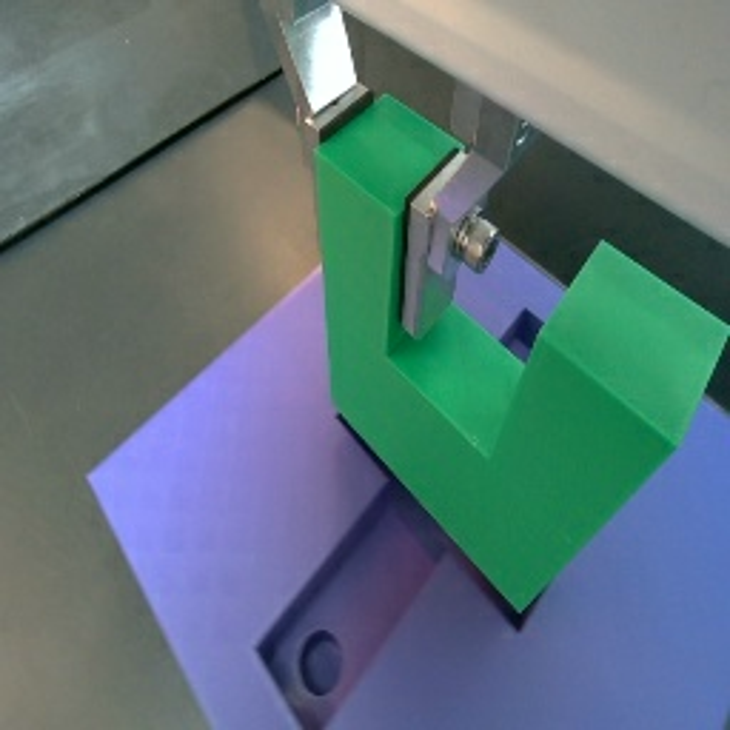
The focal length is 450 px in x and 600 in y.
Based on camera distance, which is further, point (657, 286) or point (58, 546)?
point (58, 546)

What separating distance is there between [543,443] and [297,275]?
24.4 cm

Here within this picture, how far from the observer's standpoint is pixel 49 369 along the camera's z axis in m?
0.296

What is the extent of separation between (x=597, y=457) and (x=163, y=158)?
405mm

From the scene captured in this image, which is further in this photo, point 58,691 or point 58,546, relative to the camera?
point 58,546

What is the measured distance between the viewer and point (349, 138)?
0.128m

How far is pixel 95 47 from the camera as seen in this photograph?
0.374m

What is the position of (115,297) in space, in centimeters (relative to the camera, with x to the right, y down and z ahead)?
(-17.7, -3.7, 32.3)

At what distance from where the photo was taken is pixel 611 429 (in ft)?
0.310

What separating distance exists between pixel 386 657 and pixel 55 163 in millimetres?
382

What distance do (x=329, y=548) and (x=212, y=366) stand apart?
0.095m

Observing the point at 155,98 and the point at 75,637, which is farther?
the point at 155,98

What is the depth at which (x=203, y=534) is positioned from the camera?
0.621 feet

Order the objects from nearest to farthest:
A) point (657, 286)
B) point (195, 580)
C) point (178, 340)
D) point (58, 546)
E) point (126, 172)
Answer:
point (657, 286) → point (195, 580) → point (58, 546) → point (178, 340) → point (126, 172)

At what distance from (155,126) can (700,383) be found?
1.405 ft

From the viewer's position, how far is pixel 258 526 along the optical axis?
0.626 feet

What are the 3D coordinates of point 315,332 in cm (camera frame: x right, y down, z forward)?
(-2.2, -1.3, 23.7)

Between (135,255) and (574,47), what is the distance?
346mm

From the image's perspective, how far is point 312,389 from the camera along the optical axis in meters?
0.221

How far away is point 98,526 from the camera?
9.74 inches

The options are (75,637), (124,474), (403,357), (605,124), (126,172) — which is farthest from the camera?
(126,172)

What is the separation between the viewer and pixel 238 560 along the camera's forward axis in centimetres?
18.4

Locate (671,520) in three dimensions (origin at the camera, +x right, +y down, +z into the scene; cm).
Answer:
(13.4, 5.0, 18.8)
